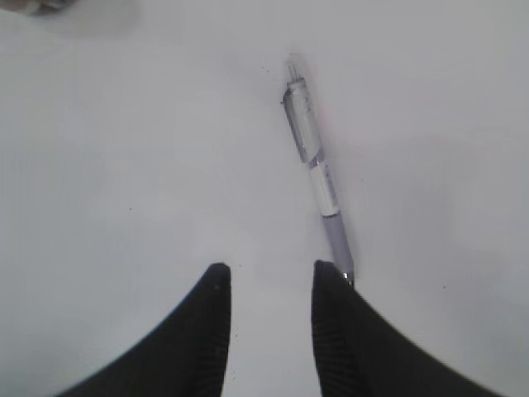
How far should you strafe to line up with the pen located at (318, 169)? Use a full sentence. Relative to the jaws, the side-to-side position of the pen located at (318, 169) is 2.9 cm to the right.
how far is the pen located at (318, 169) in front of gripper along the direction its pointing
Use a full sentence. In the gripper's forward direction, the gap from the tips to the pen located at (318, 169) measures 12.8 cm.
